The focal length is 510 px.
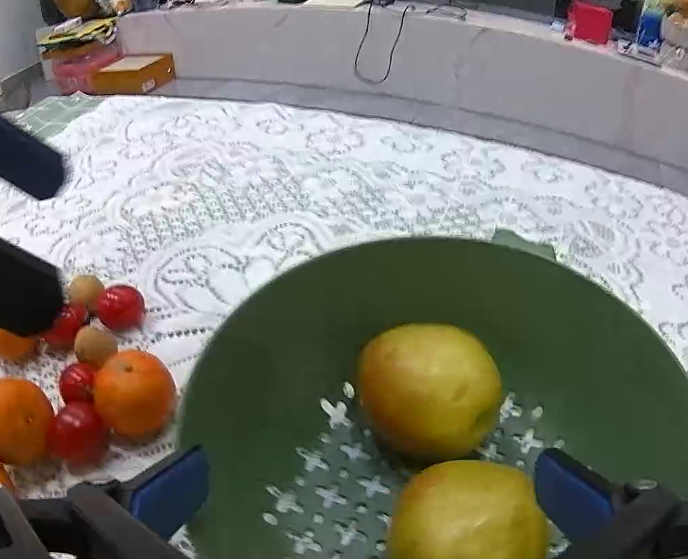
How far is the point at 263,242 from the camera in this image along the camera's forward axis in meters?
0.381

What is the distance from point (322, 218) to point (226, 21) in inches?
67.61

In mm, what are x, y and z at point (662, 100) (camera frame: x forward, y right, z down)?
(1320, 976, -589)

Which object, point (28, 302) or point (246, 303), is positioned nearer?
point (28, 302)

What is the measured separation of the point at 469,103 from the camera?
162.0 cm

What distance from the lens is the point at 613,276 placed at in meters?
0.348

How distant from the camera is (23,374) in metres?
0.285

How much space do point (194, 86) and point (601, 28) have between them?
151.2cm

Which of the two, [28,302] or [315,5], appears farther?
[315,5]

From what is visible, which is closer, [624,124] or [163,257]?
[163,257]

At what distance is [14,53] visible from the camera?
2230 millimetres

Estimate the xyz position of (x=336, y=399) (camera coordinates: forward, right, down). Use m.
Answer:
(0.256, -0.004, 0.060)

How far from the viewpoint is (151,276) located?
1.161 feet

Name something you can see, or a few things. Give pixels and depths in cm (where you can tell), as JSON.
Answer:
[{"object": "white lace cloth", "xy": [449, 176]}, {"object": "green perforated bowl", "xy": [642, 362], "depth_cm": 19.2}]

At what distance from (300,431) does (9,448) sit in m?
0.154

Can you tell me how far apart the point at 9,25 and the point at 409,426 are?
10.014ft

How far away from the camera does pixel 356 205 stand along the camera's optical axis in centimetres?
41.6

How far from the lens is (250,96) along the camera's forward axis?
1783 millimetres
